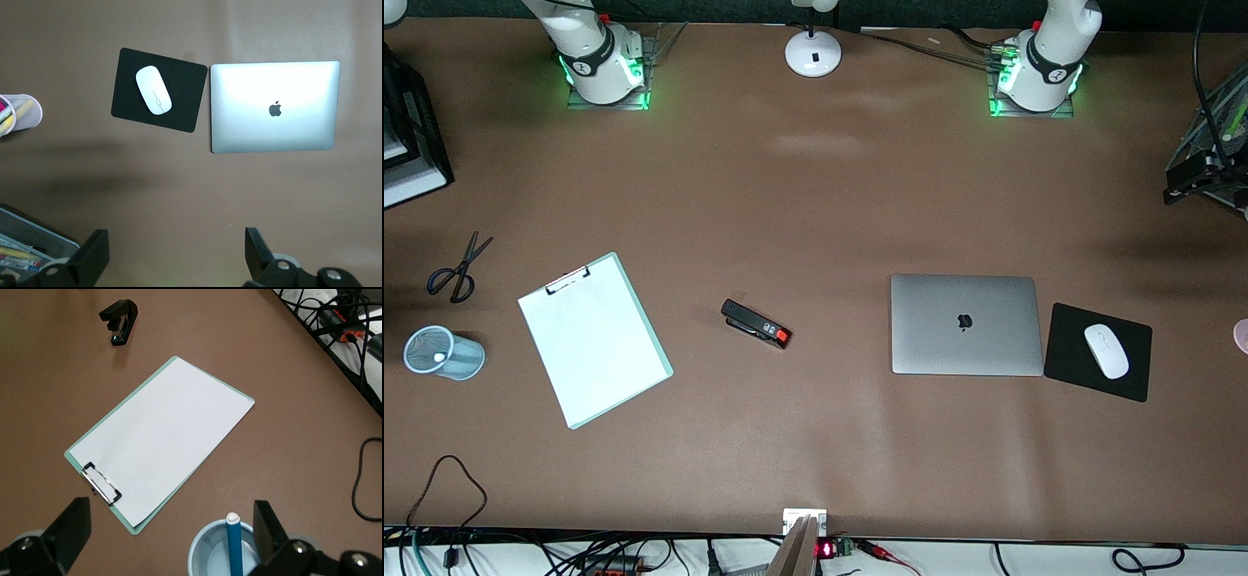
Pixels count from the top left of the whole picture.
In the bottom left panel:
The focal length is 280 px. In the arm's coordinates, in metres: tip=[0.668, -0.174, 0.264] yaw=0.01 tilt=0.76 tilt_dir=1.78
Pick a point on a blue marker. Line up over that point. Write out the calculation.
Blue marker: at (233, 544)
Going straight down, the gripper lands at: (218, 559)
Offset right in the picture ≈ 0.024 m
Offset up in the picture ≈ 0.006 m
Picture right, in the arm's axes = (cos(yaw), sin(yaw)) = (cos(0.01), sin(0.01)) = (1.000, 0.010)
Picture up, in the arm's axes = (-sin(yaw), cos(yaw)) = (-0.010, 1.000)
Move = offset right · picture right + offset up · picture up = 0.024 · (1.000, 0.010) + 0.006 · (-0.010, 1.000) = (0.024, 0.006) m
New position = tip + move = (0.668, -0.174) + (0.024, 0.006) = (0.692, -0.168) m
Length of the move = √(0.024² + 0.006²) = 0.025 m
Lined up already (within 0.02 m)? 0.025 ≥ 0.02, so no
